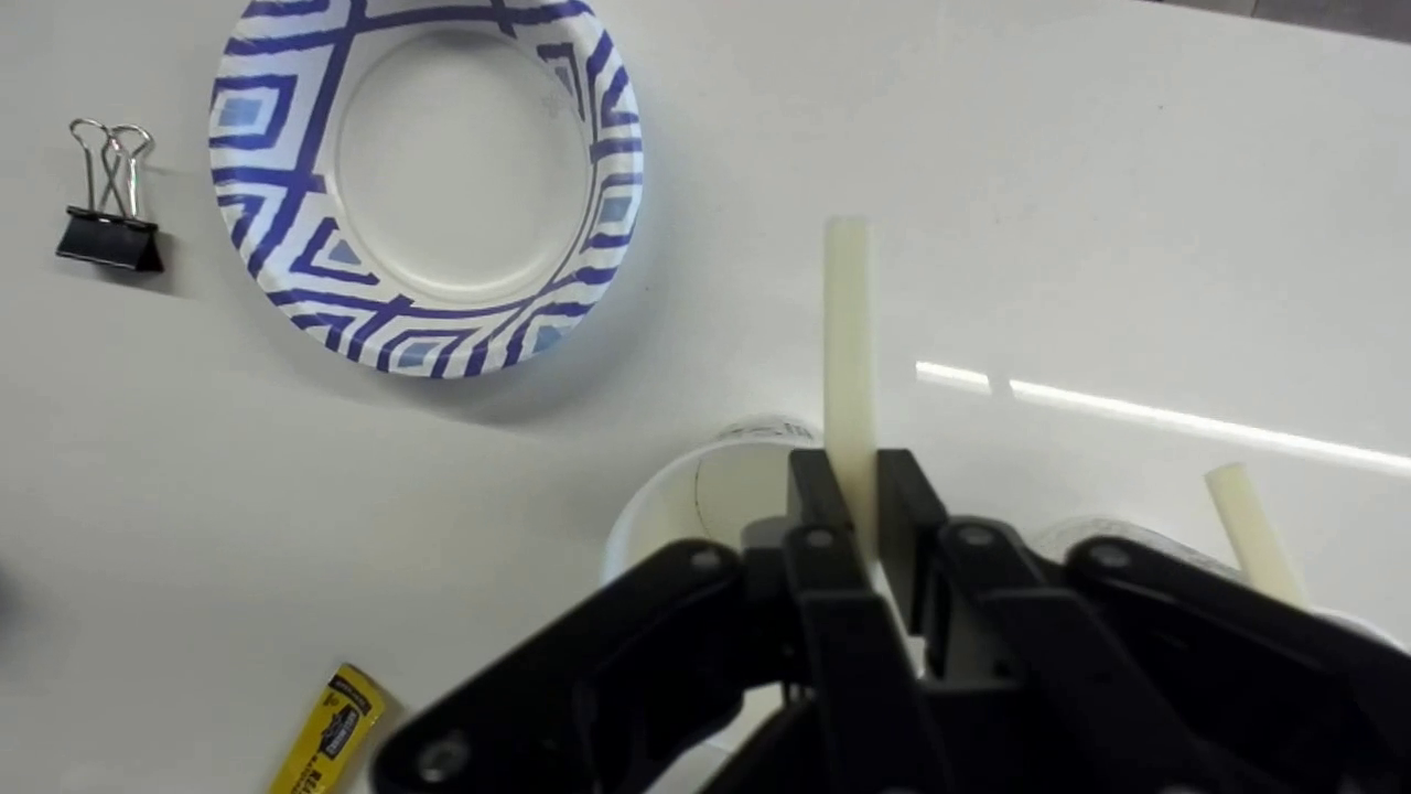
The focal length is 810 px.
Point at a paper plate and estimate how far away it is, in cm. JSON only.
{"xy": [428, 133], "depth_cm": 30.5}
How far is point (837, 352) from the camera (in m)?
0.166
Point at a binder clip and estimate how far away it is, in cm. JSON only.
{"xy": [110, 238], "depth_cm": 31.1}
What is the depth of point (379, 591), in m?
0.339
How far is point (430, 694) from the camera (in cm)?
34.5
